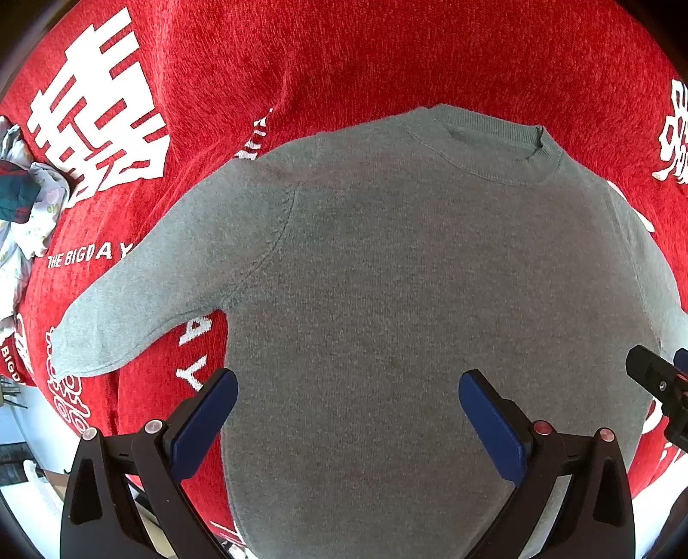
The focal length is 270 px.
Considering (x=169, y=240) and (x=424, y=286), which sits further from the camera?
(x=169, y=240)

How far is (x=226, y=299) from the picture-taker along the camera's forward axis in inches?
6.31

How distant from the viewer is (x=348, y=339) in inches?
5.77

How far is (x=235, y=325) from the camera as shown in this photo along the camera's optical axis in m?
0.156

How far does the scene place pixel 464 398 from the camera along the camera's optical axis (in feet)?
0.312

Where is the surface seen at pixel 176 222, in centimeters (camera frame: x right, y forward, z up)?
(-14.2, 18.4, 5.8)

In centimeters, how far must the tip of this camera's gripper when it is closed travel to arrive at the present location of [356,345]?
1.7

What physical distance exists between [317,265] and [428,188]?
9.4 centimetres

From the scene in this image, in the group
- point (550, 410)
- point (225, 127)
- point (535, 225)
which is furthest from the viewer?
point (225, 127)

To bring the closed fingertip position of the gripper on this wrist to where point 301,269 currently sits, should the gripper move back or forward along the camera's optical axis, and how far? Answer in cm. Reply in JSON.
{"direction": "forward", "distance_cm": 2.9}

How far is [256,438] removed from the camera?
136mm

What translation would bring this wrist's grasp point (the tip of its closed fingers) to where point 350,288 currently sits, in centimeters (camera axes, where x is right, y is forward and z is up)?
(0.3, 2.3, 3.7)

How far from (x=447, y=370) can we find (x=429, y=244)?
0.076 metres

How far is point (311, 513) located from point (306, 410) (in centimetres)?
7.0

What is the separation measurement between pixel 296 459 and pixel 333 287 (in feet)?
0.343

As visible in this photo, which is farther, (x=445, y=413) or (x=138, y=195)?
(x=138, y=195)

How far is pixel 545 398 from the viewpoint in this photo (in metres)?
0.123

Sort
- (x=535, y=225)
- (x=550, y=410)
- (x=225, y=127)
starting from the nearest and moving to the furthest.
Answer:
1. (x=550, y=410)
2. (x=535, y=225)
3. (x=225, y=127)

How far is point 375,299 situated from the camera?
0.151 m

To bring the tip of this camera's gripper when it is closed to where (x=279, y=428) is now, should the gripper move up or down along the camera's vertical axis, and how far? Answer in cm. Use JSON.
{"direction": "down", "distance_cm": 4.5}

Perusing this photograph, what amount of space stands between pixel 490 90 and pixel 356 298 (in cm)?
20.5

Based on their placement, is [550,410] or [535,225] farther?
[535,225]

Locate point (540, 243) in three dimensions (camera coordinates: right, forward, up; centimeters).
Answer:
(13.9, 15.1, 3.6)

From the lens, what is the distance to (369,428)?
133 millimetres

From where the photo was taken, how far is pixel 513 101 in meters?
0.148

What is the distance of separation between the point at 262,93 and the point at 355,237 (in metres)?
0.174

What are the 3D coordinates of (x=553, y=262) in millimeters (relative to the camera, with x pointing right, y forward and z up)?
(146, 145, 21)
